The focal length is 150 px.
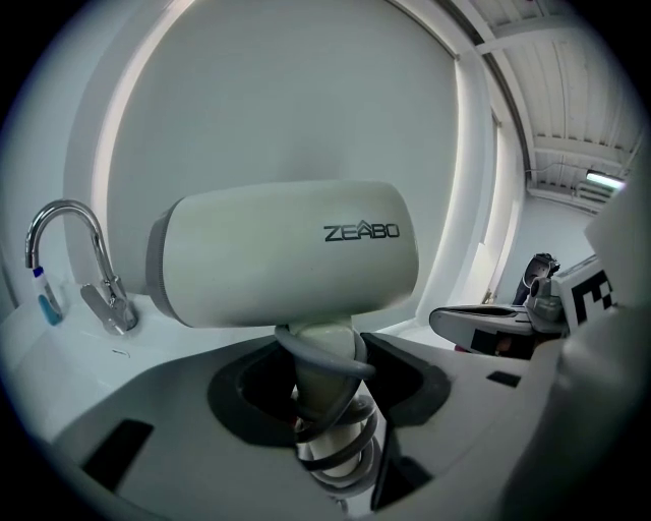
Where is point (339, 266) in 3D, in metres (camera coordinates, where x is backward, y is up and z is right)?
(-0.073, -0.003, 0.006)

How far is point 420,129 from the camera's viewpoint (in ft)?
1.604

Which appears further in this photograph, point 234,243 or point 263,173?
point 263,173

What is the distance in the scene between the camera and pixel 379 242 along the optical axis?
0.075 meters

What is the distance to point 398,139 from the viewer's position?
46.9 centimetres

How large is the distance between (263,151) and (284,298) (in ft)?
1.408

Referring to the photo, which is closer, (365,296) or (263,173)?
(365,296)

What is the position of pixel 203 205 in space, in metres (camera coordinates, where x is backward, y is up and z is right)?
(-0.069, 0.030, -0.067)

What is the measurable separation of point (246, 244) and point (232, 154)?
412 mm

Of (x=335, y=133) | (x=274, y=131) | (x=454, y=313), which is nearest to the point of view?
(x=454, y=313)

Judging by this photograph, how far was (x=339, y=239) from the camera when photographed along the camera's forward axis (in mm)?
72

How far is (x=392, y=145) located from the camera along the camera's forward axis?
46.8 centimetres

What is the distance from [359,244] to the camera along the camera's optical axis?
73mm

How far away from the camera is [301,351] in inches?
3.04

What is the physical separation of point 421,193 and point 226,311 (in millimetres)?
795

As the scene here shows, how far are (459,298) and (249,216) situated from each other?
1290 millimetres

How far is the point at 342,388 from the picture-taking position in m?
0.083

